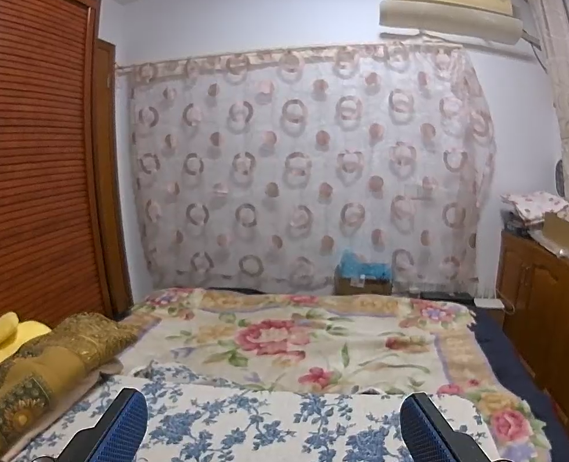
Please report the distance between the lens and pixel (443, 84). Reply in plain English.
The camera is 1.87 m from pixel (443, 84).
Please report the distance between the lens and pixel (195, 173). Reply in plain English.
The camera is 2.20 m from pixel (195, 173).
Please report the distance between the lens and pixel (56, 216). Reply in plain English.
The camera is 1.09 m from pixel (56, 216).
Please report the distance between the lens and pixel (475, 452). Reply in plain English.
The camera is 0.07 m from pixel (475, 452).
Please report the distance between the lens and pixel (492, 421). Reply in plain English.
The camera is 0.66 m from pixel (492, 421).
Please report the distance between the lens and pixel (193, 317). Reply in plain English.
The camera is 1.35 m from pixel (193, 317).
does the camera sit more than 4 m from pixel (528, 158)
no
